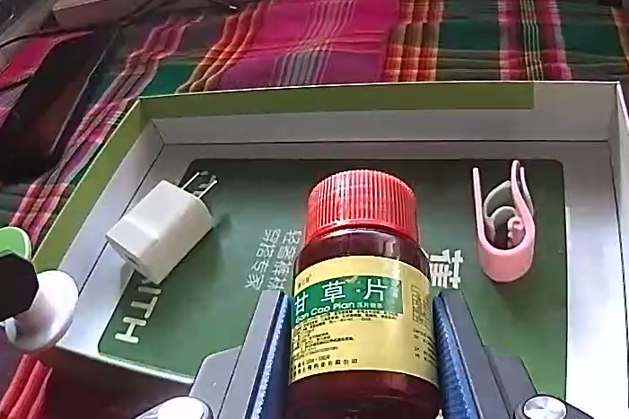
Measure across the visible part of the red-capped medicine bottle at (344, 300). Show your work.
Real span ~ 2.8 cm
Opposite edges: (294, 298), (431, 306)
Span in the image = sqrt((431 - 294)**2 + (306 - 298)**2) = 137 px
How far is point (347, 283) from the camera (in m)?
0.11
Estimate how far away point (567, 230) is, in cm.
21.2
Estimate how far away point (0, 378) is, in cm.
21.2
